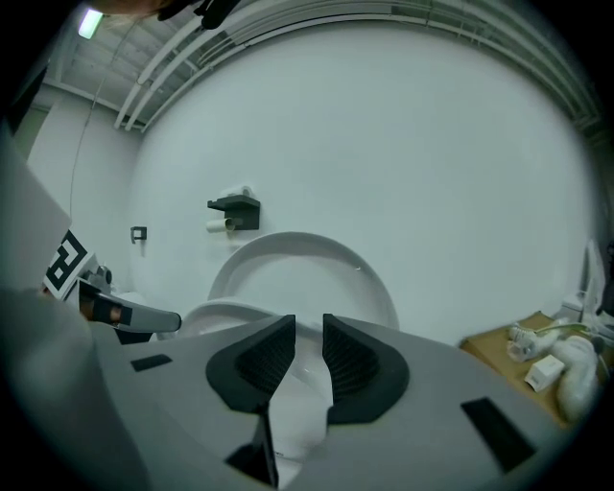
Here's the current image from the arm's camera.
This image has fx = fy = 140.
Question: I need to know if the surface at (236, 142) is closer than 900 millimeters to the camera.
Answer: yes

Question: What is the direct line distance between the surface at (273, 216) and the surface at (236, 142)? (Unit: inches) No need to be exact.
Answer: They're about 16 inches apart.

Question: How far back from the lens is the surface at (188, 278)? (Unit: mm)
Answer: Roughly 596 millimeters.

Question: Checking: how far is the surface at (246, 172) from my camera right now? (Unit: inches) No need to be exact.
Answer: It's about 20 inches away.

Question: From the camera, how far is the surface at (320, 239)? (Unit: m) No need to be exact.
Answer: About 0.22 meters.

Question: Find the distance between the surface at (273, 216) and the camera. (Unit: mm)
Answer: The camera is 468 millimeters from the surface at (273, 216).

